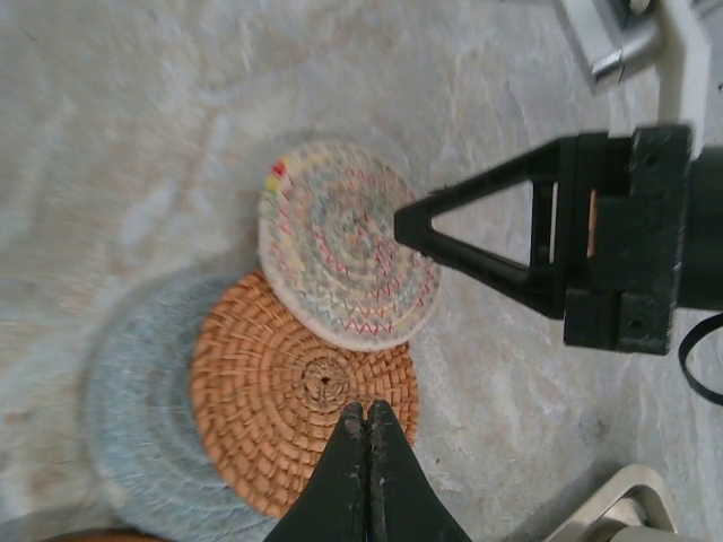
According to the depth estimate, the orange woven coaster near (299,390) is 178 mm from the camera.
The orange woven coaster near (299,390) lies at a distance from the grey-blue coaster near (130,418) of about 62 mm.
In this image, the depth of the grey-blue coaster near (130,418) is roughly 159 mm.
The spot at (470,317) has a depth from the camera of 250 mm.
